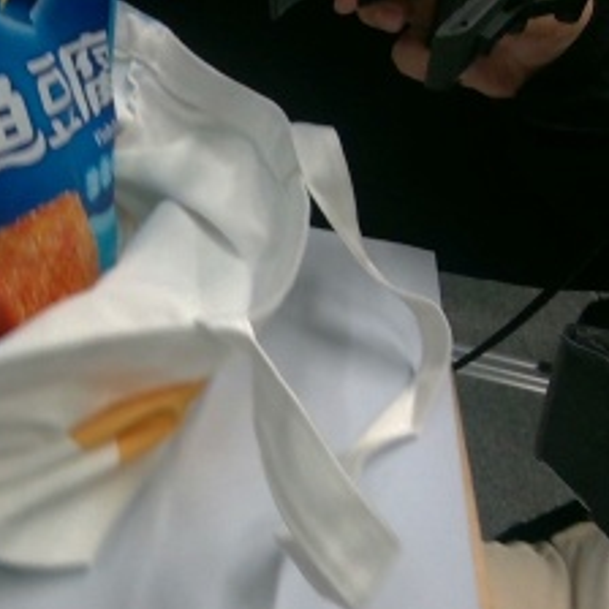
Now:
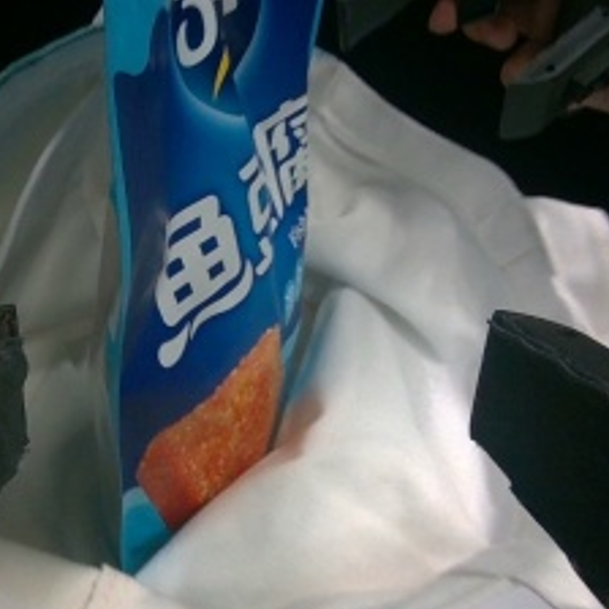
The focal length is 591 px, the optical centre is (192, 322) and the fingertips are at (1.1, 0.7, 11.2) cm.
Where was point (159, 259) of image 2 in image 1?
out of view
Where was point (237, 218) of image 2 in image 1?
[28, 97]
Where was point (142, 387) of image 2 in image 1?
out of view
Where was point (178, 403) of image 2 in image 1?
out of view
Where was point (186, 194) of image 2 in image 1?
out of view
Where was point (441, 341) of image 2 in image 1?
[239, 239]
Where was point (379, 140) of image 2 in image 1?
[197, 89]
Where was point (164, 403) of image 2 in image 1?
out of view
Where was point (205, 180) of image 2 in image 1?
out of view
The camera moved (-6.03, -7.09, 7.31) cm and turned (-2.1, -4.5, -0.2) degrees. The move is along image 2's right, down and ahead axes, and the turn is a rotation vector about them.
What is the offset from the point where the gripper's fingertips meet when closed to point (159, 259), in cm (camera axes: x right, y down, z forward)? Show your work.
In image 1: out of view, so can't triangulate
Depth ≈ 13.9 cm
Right of the camera = (x − centre x) × depth ÷ focal length = (159 − 192) × 13.9 ÷ 591 = -0.8 cm
Down from the camera = (y − centre y) × depth ÷ focal length = (259 − 322) × 13.9 ÷ 591 = -1.5 cm
From the fingertips = (right, down, depth) − fingertips = (-0.8, -1.5, 13.9) − (1.1, 0.7, 11.2) = (-1.9, -2.2, 2.7) cm
Would the fingertips close on that exact spot? no
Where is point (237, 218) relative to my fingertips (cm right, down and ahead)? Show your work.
In image 1: (28, 97)
Lens distortion: small
Without the rotation = (28, 97) rotated by (2.1, 4.5, 0.2) degrees = (76, 76)
Disparity in x = 76 − 237 = -161 px
Pixels from centre = 76 − 192 = -116 px
Depth = (focal length × move right − pixels from centre × move ahead) ÷ disparity = (591 × (-6.03) − (-116) × 7.31) ÷ (-161) = (-3563.73 − (-847.96)) ÷ (-161) = -2715.77 ÷ (-161) = 16.9 cm
Right of the camera = (x − centre x) × depth ÷ focal length = (237 − 192) × 16.9 ÷ 591 = 1.3 cm
Down from the camera = (y − centre y) × depth ÷ focal length = (218 − 322) × 16.9 ÷ 591 = -3.0 cm
From the fingertips = (right, down, depth) − fingertips = (1.3, -3.0, 16.9) − (1.1, 0.7, 11.2) = (0.2, -3.7, 5.7) cm
Would the fingertips close on that exact spot? no
